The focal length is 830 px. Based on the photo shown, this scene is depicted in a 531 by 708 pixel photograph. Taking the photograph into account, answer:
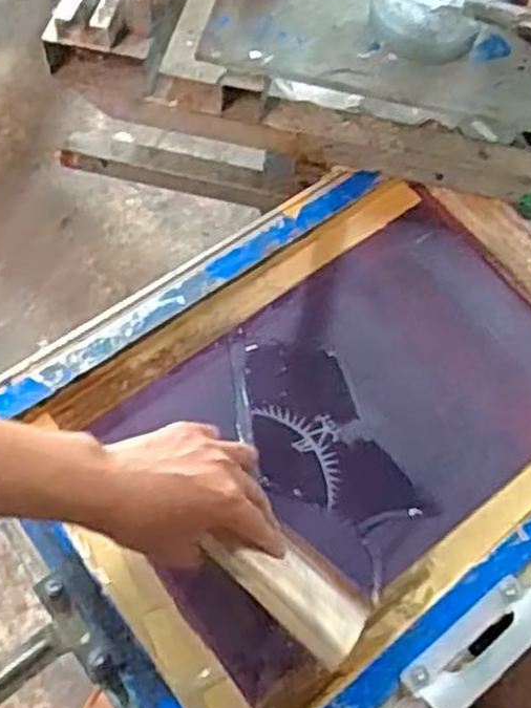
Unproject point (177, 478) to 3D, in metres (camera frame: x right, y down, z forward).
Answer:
(-0.055, 0.078, 0.544)

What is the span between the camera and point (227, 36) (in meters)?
0.773

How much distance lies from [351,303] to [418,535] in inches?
8.38

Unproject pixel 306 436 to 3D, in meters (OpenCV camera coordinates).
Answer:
(0.036, 0.071, 0.730)

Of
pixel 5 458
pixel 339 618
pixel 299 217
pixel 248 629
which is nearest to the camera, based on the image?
pixel 5 458

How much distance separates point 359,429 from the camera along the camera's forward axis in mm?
732

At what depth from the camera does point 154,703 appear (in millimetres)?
623

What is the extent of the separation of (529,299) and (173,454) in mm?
394

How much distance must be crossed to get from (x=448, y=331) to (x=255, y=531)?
0.949 ft

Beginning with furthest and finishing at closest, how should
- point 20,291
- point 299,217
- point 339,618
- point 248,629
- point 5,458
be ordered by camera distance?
point 20,291, point 299,217, point 248,629, point 339,618, point 5,458

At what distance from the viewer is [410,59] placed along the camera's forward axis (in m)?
0.755

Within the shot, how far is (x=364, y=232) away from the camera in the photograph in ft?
2.658

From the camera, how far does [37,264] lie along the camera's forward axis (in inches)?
61.97

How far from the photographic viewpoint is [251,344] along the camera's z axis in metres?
0.757

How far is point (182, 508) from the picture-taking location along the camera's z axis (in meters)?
0.540

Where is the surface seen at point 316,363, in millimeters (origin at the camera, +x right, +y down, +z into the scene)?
(46, 8, 749)

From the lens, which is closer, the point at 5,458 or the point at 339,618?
the point at 5,458

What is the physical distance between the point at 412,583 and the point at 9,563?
0.834 m

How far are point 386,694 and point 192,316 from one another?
344 millimetres

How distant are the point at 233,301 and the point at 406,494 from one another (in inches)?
9.04

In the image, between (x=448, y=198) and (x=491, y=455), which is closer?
(x=491, y=455)

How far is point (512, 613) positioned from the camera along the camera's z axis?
0.643 meters

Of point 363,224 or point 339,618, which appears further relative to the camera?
point 363,224
